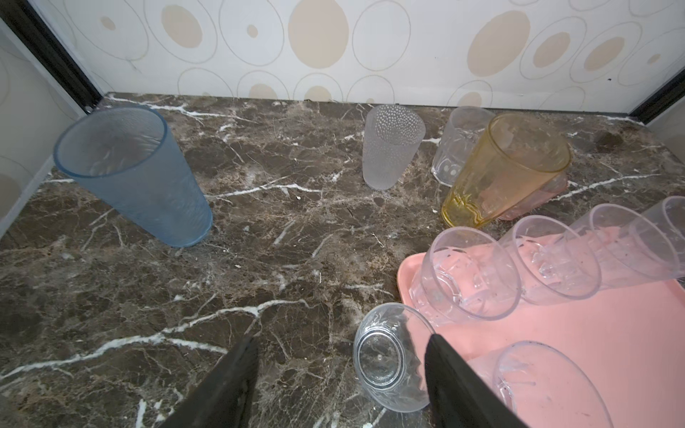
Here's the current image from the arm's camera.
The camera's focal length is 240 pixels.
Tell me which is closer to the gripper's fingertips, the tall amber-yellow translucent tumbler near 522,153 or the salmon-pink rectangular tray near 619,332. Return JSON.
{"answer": "tall amber-yellow translucent tumbler"}
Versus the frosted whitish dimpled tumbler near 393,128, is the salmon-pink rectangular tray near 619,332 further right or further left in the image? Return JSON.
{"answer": "right"}
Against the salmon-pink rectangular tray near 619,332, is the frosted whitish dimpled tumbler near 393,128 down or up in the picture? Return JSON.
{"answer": "up"}
